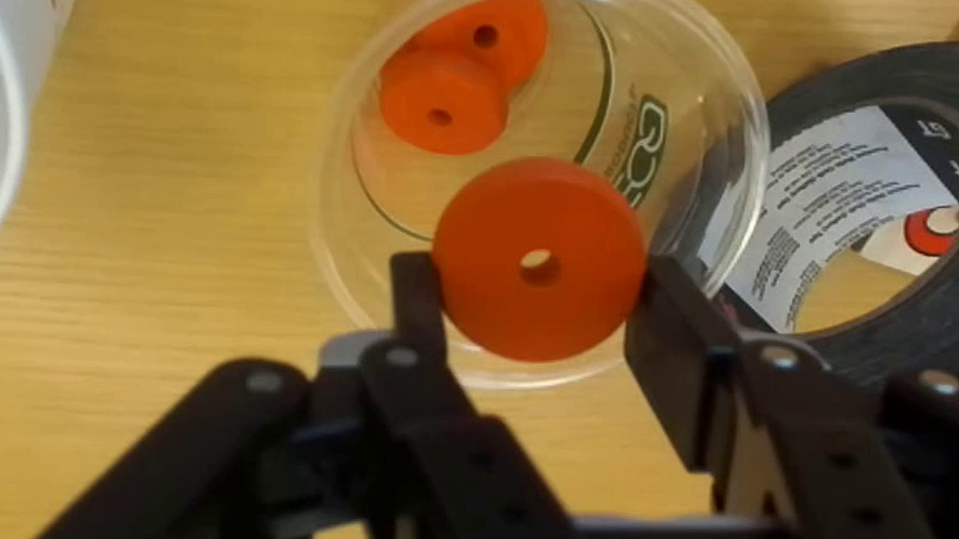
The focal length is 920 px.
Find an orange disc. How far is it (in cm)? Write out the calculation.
Pixel: (535, 237)
Opposite edges: (516, 161), (564, 358)
Apparent size = √((564 − 516)² + (358 − 161)²) = 203 px
True size ≈ 3.7 cm
Depth = focal length × true size ÷ apparent size = 920 × 3.7 ÷ 203 = 16.8 cm
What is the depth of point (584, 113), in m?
0.298
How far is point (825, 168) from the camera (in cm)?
28.5
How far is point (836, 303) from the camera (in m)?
0.334
